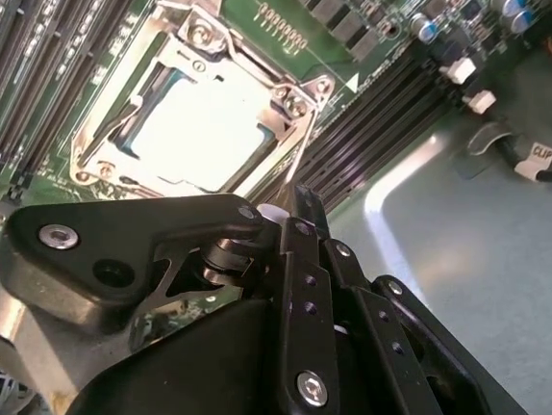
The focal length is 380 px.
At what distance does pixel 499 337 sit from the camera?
133mm

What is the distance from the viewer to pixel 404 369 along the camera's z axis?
7.4 cm

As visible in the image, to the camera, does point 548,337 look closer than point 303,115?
Yes

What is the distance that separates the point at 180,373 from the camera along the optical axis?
0.062 m

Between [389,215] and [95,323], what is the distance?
0.508 feet

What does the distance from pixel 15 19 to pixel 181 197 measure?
80mm

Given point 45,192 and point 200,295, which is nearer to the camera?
point 200,295

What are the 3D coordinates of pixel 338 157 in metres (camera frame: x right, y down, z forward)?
(0.030, -0.024, 0.181)

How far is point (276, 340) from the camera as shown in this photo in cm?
7.0

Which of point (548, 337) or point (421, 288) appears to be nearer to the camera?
point (548, 337)

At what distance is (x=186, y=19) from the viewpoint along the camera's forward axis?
0.414 feet

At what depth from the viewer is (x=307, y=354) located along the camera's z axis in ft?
0.223

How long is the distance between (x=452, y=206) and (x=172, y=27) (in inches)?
5.26

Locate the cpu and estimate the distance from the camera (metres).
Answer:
[205, 129], 0.151 metres

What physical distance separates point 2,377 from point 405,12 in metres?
0.296

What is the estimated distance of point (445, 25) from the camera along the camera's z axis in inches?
5.70

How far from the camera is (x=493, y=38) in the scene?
0.501 feet

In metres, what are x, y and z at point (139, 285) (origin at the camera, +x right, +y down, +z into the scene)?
(-0.024, 0.014, 0.068)

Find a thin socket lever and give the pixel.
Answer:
[296, 162]
